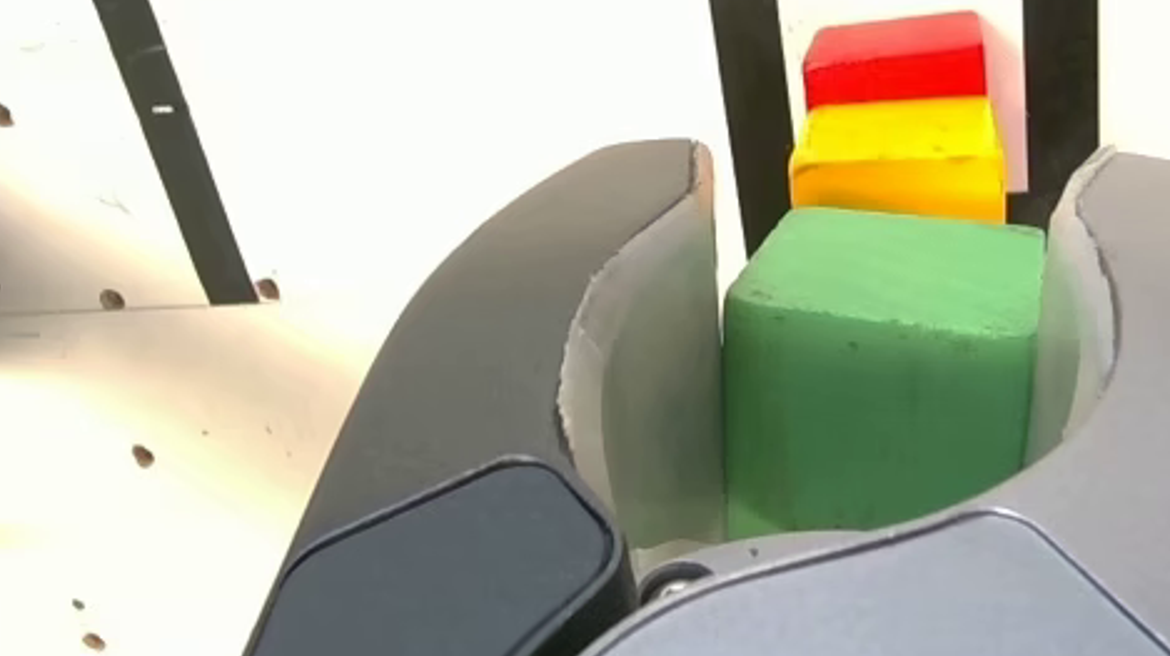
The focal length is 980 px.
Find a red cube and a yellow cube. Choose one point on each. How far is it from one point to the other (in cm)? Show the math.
Red cube: pixel (894, 53), depth ≈ 21.8 cm
Yellow cube: pixel (899, 153), depth ≈ 18.6 cm
Difference across the image ≈ 2.6 cm
Depth difference = 21.8 - 18.6 = 3.2 cm
Distance = sqrt(difference across the image^2 + depth difference^2) = sqrt(2.6^2 + 3.2^2) = 4.1 cm
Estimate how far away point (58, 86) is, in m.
0.308
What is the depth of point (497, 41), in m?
0.273
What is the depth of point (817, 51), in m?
0.231
